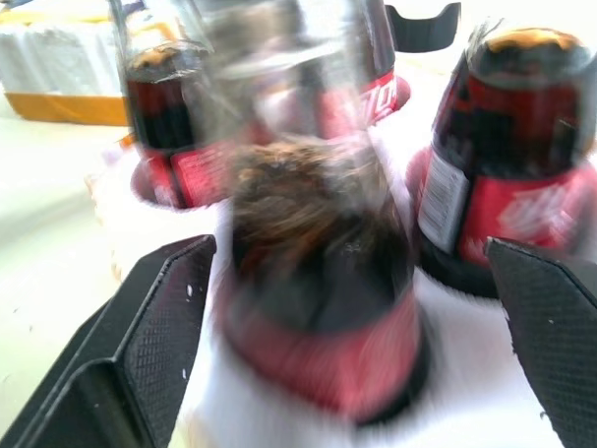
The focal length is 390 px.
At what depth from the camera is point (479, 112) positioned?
0.114m

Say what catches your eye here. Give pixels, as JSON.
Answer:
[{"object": "front-middle bottle", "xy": [321, 276]}]

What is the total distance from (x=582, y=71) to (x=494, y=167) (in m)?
0.032

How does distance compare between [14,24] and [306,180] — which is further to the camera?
[14,24]

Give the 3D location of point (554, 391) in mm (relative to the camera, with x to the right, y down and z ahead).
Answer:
(48, 32, 74)

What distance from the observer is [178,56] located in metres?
0.136

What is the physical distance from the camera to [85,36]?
0.359 metres

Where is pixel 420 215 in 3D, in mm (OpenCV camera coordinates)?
(44, -3, 142)

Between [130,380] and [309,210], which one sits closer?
[130,380]

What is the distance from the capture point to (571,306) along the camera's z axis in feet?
0.222

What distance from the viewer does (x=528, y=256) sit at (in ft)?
0.269

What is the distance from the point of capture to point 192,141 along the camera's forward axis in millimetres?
148

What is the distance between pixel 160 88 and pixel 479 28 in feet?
0.352

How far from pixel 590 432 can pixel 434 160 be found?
0.087m

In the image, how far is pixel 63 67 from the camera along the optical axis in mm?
382

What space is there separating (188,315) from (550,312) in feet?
0.232

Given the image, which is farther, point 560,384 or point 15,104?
point 15,104

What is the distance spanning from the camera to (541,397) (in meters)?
0.079
